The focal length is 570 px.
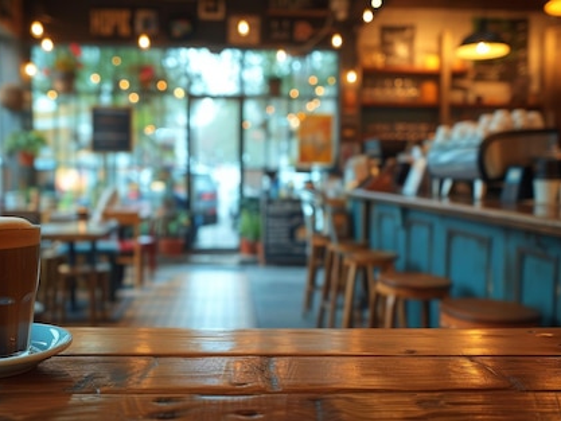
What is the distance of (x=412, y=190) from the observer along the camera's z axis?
14.1ft

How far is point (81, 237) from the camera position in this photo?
13.0 ft

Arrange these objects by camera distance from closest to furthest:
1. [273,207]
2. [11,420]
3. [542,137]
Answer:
1. [11,420]
2. [542,137]
3. [273,207]

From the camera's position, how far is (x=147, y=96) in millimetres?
7377

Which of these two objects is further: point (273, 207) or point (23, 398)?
point (273, 207)

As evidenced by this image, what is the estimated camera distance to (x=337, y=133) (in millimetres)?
7412

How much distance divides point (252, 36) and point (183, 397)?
6.96 metres

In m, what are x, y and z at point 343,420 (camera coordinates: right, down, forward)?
(0.07, 0.22, 0.61)

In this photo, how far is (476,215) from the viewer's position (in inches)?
96.8

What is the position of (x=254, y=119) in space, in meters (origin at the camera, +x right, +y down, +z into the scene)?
(-0.34, -1.21, 7.56)

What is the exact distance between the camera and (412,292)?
8.93ft

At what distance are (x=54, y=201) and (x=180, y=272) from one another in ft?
5.54

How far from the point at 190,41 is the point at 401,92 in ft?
9.01

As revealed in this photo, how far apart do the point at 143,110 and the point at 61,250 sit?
2914 mm

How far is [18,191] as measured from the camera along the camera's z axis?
22.3 feet

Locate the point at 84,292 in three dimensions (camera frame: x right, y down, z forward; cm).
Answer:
(-194, 81, 552)

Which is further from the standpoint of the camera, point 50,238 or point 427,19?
point 427,19

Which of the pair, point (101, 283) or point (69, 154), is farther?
point (69, 154)

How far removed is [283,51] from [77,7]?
8.60 feet

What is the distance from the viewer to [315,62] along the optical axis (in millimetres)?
7579

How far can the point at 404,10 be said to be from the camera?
7.36m

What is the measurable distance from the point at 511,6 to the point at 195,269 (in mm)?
5194

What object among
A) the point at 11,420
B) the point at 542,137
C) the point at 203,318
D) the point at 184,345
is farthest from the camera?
the point at 203,318
